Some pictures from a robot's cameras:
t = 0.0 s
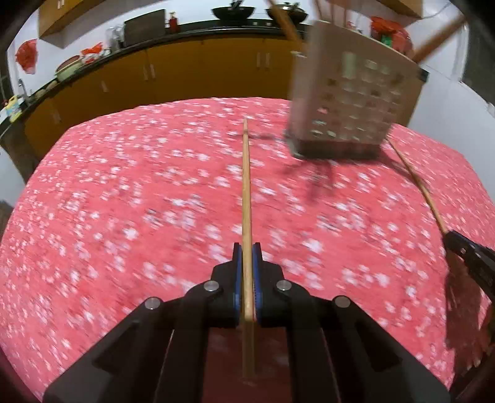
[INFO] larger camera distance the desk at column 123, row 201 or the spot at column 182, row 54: the spot at column 182, row 54
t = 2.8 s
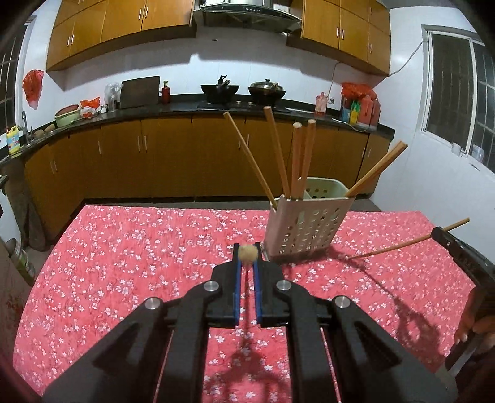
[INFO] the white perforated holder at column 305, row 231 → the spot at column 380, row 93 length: 2.237 metres
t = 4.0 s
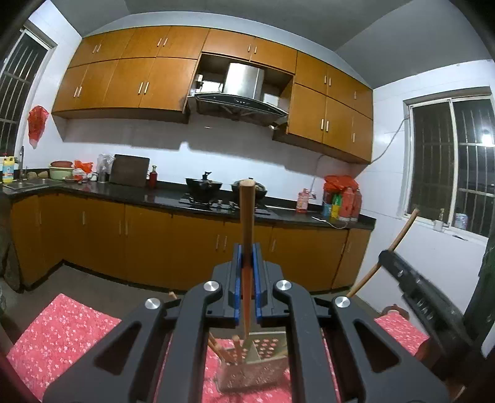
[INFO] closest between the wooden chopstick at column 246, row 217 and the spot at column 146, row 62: the wooden chopstick at column 246, row 217
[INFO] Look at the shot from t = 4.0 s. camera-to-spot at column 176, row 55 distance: 1.215 metres
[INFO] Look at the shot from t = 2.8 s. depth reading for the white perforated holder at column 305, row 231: 0.293 metres
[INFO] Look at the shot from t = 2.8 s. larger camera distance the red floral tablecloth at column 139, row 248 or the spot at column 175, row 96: the spot at column 175, row 96
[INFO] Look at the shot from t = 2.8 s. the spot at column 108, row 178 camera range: 1.275 metres
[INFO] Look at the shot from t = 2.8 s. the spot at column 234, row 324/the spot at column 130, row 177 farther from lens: the spot at column 130, row 177
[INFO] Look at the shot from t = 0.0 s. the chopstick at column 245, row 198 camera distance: 0.143 metres
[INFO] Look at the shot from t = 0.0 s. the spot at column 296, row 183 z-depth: 0.171 metres
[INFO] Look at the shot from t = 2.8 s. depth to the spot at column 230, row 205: 1.561 metres
